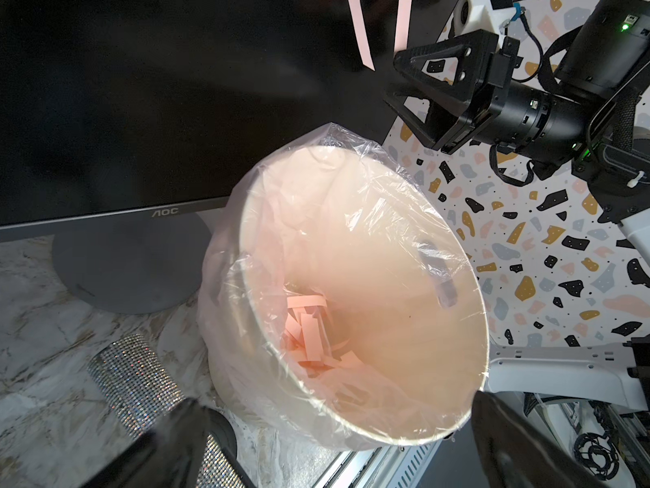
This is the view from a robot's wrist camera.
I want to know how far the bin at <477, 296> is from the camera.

291mm

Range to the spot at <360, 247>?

341mm

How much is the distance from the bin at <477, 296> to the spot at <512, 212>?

468mm

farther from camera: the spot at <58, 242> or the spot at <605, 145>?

the spot at <58, 242>

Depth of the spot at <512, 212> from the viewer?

640mm

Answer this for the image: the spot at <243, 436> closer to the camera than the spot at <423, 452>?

yes

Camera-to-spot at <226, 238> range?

191mm

